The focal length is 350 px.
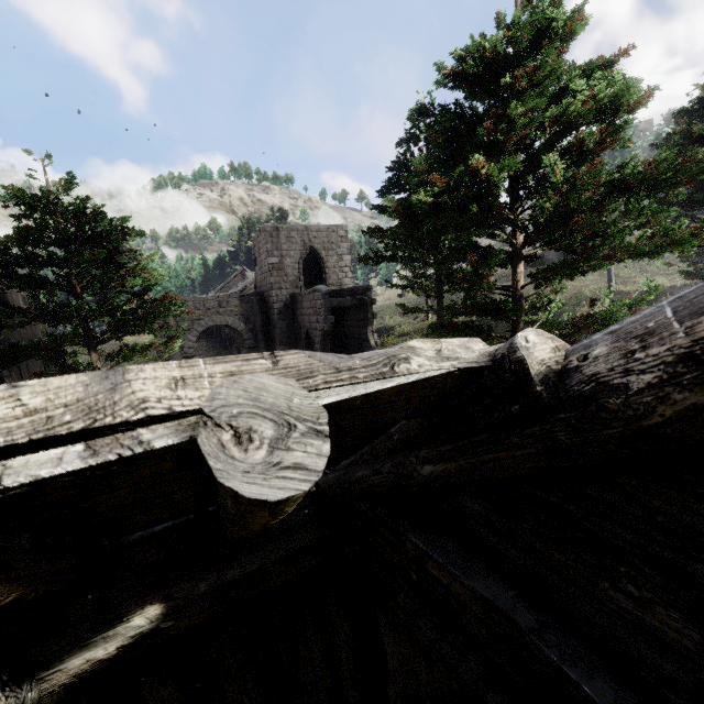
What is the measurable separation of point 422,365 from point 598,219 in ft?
20.1

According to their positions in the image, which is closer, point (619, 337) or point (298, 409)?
point (298, 409)

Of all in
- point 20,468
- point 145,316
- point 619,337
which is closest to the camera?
point 20,468

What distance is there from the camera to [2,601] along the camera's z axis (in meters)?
1.11

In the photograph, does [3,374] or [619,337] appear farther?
[3,374]

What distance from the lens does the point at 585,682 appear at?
43.4 inches

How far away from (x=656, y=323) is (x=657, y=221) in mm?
8815

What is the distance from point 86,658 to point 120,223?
11.9m

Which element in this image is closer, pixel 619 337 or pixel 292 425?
pixel 292 425

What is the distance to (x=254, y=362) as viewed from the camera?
884 millimetres

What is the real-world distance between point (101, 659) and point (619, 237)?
305 inches

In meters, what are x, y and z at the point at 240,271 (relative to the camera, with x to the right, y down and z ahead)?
(-14.52, -10.52, 45.78)

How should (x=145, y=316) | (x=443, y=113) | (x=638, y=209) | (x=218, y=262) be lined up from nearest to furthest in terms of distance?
(x=638, y=209) < (x=443, y=113) < (x=145, y=316) < (x=218, y=262)

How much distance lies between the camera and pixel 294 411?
2.63 ft

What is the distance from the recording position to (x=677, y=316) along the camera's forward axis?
2.79 ft

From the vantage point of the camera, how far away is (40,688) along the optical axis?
82.8 inches

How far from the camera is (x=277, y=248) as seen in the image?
23.1m

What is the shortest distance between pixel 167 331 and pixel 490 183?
37.4ft

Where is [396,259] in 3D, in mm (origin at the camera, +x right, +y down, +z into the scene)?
(2114, -4411, 16703)

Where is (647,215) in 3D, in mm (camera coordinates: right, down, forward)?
(4218, -1956, 5027)

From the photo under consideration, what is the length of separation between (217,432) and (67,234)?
11907 millimetres

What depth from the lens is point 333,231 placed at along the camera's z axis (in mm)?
24766

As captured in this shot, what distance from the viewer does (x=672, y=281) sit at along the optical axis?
24984mm
